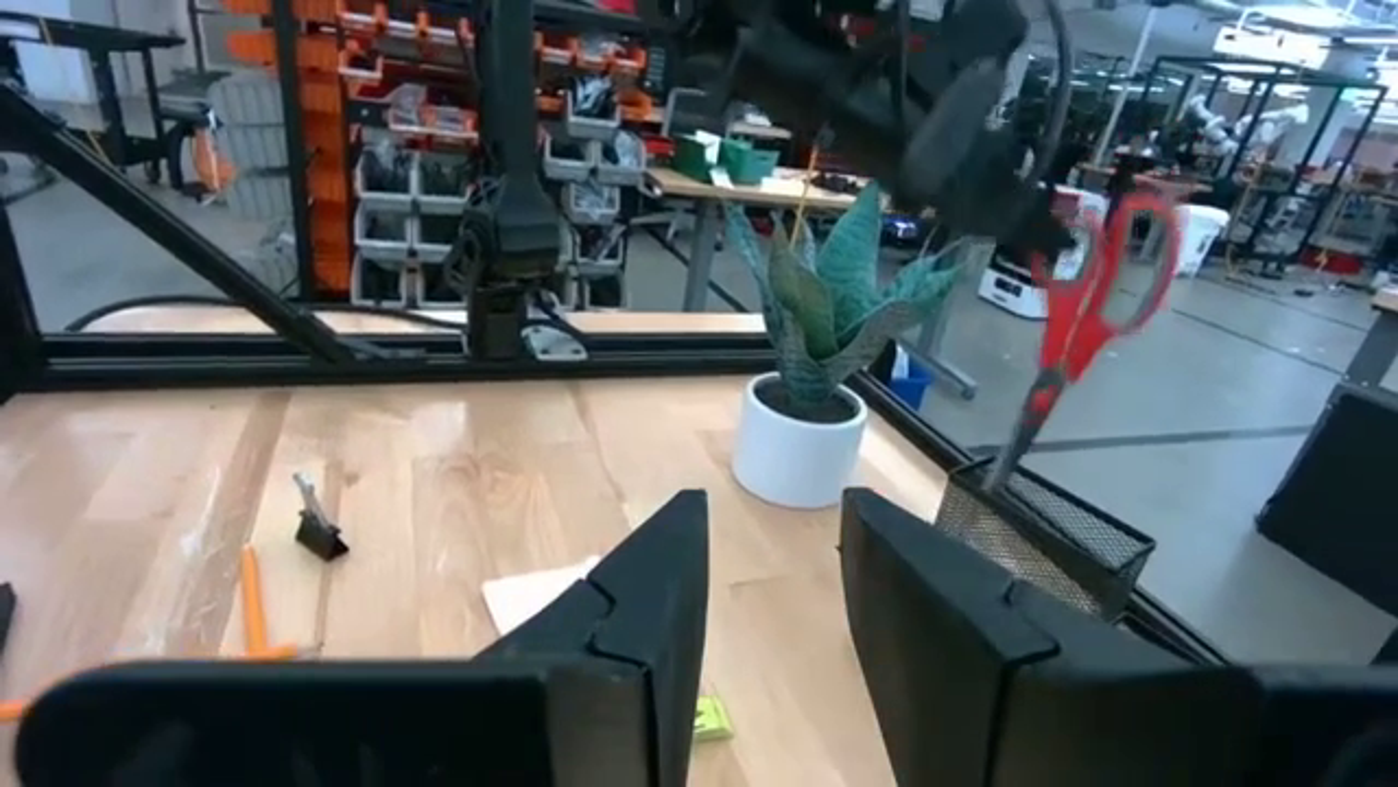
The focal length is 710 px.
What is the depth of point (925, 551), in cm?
8.1
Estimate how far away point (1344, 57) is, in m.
4.56
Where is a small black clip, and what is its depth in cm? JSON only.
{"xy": [317, 534], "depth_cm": 42.3}
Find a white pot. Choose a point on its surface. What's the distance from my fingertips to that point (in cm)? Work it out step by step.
Where the fingertips would meet: pixel (770, 517), depth ≈ 10.9 cm
White pot: pixel (794, 455), depth ≈ 52.3 cm
Ahead = object depth - fingertip depth = 52.3 - 10.9 = 41.4 cm
Right of the fingertips ≈ 5.8 cm
Down from the fingertips ≈ 2.5 cm
Distance = sqrt(ahead^2 + right^2 + down^2) = sqrt(41.4^2 + 5.8^2 + 2.5^2) = 41.9 cm
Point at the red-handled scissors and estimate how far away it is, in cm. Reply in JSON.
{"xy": [1080, 329], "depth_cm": 35.9}
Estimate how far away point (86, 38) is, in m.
3.46
